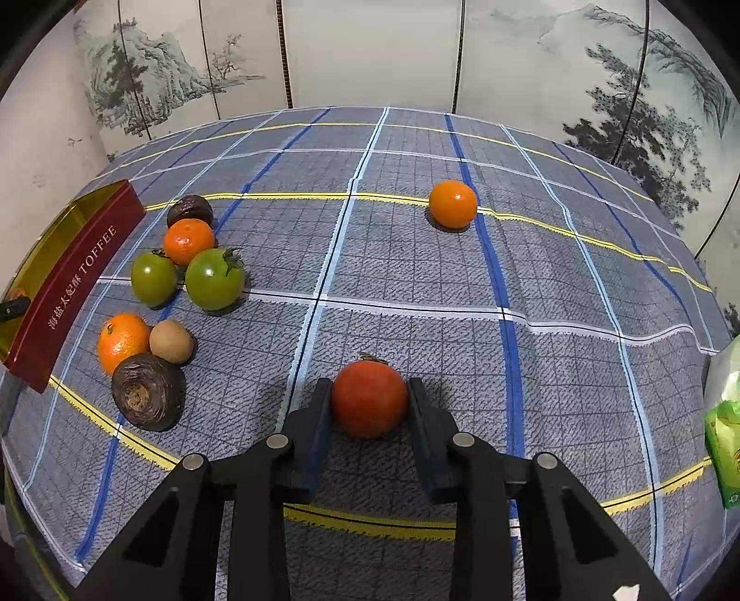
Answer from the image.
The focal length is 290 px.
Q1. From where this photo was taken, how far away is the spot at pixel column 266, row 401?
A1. Around 0.125 metres.

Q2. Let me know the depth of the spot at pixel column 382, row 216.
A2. Around 0.204 metres.

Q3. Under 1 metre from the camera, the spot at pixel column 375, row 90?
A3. Yes.

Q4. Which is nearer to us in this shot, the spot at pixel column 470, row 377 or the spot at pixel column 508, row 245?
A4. The spot at pixel column 470, row 377.

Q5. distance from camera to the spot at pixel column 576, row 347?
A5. Around 0.135 metres.

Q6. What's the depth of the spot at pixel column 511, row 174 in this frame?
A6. Around 0.259 metres.

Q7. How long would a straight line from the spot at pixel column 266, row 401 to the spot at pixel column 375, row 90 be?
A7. Around 0.850 metres.

